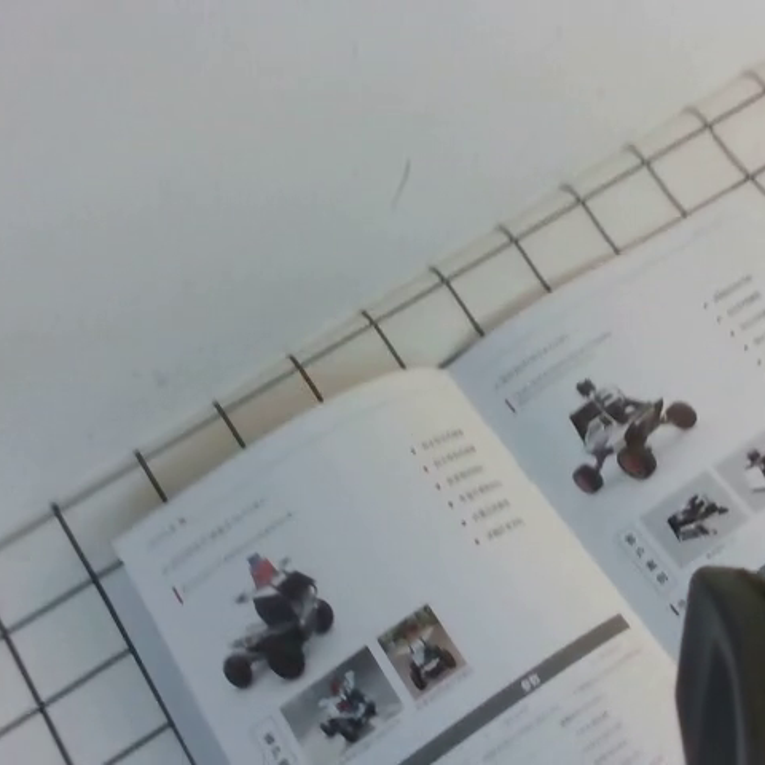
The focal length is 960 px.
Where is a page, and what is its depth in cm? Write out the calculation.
Pixel: (367, 593)
Endpoints: (206, 719), (581, 546)
Span in pixels = √((581 − 206)² + (719 − 546)²) = 413 px
Physical span ≈ 20.6 cm
Distance from the camera = focal length × physical span ÷ span in pixels = 960 × 20.6 ÷ 413 = 47.9 cm
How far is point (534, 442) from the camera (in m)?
0.528
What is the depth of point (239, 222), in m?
0.431
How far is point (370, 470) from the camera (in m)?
0.493
